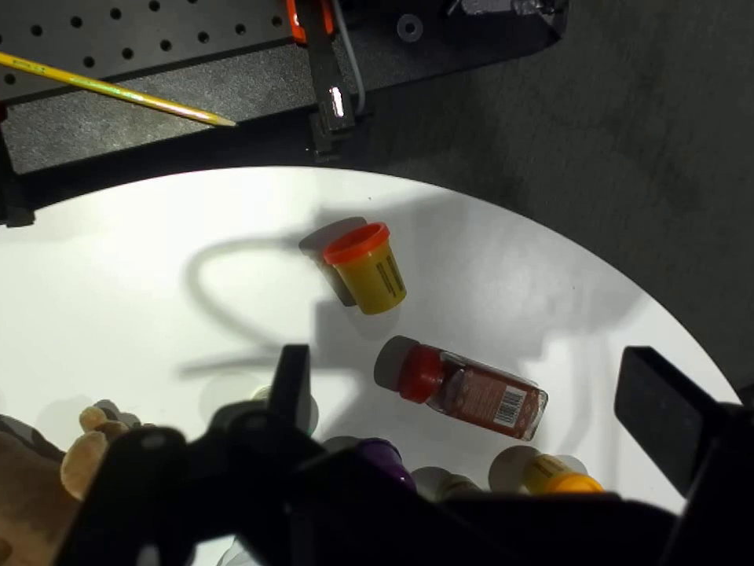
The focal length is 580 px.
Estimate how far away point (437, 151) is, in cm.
102.8
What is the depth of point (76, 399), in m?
0.435
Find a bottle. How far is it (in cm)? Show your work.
Pixel: (471, 391)
Endpoints: (401, 366), (540, 417)
Apparent span = sqrt((540 - 401)**2 + (417 - 366)**2) = 148 px
Real span ~ 11.5 cm
Depth = focal length * real span / apparent span = 580 * 11.5 / 148 = 45.1 cm
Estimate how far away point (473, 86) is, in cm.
101.5
